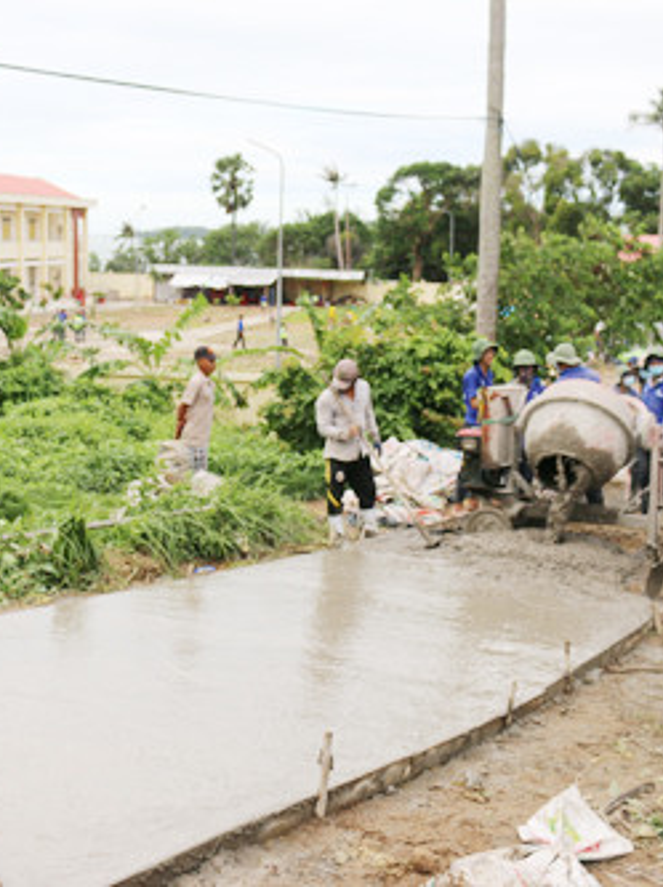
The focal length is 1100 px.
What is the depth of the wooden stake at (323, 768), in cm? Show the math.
Edge pixels: (328, 730), (321, 818)
True span ≈ 35.9 cm
Span in the image = √((328 - 321)² + (818 - 730)²) = 88 px
Depth = focal length · true span / span in the image = 1100 · 35.9 / 88 = 448.8 cm
